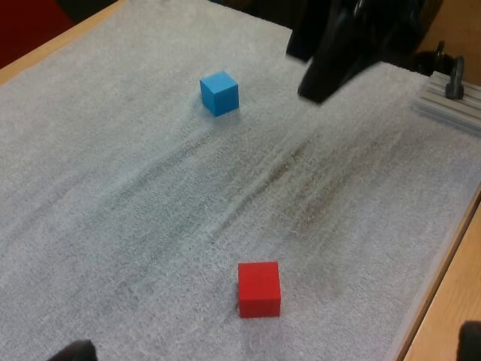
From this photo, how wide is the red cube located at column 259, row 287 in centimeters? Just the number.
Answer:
3.9
